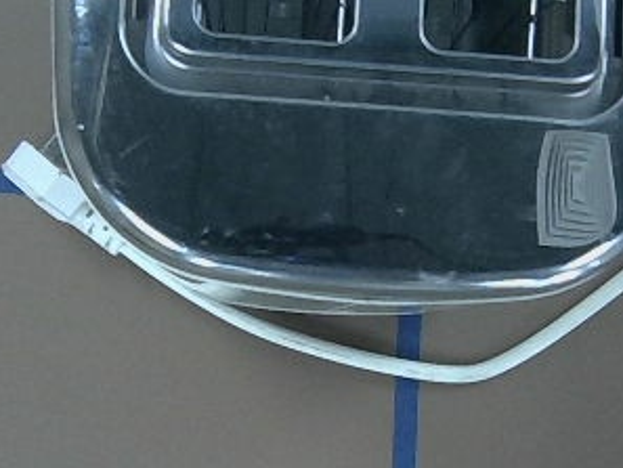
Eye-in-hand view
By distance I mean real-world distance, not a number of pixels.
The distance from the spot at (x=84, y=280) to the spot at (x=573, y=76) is 9 in.
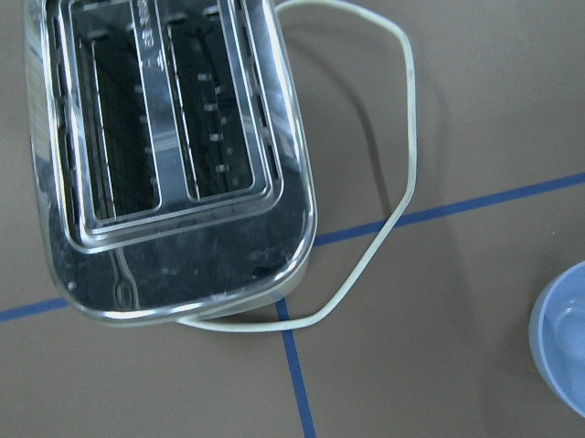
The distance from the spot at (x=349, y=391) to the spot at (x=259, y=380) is 3 in.
